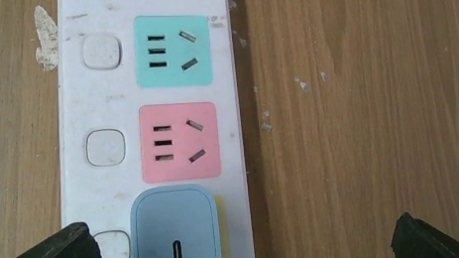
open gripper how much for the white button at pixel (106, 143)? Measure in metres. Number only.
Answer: 0.015
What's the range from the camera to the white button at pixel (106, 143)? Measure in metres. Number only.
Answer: 0.162
